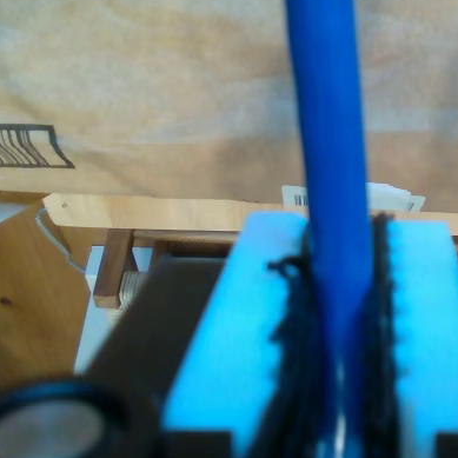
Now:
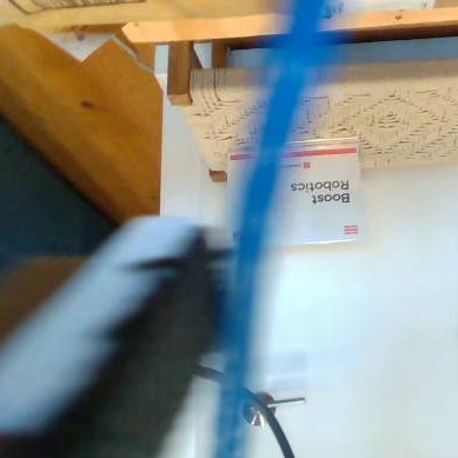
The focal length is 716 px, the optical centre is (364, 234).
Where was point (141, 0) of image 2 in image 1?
[69, 166]
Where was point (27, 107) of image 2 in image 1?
out of view
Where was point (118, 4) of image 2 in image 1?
[38, 167]
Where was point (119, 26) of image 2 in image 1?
[38, 197]
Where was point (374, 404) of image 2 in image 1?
out of view
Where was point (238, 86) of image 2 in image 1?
hidden
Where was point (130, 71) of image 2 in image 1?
[59, 270]
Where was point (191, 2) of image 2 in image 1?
[131, 175]
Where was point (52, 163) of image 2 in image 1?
out of view
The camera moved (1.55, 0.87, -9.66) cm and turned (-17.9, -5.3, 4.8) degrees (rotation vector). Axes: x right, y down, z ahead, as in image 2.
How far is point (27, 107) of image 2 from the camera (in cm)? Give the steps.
Same point in image 1: out of view, so can't triangulate
Depth by eye ≈ 199.3 cm
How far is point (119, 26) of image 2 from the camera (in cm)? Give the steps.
Same point in image 1: (38, 197)
Lens distortion: small
Without the rotation = (38, 197) rotated by (17.9, 5.3, -4.8) degrees = (87, -6)
Shift in x = 87 − 119 = -32 px
Pixels from centre = 87 − 364 = -277 px
Depth = (focal length × move right − pixels from centre × move ahead) / shift = (716 × 1.55 − (-277) × (-9.66)) / (-32) = (1109.8 − 2675.82) / (-32) = -1566.02 / (-32) = 48.9 cm
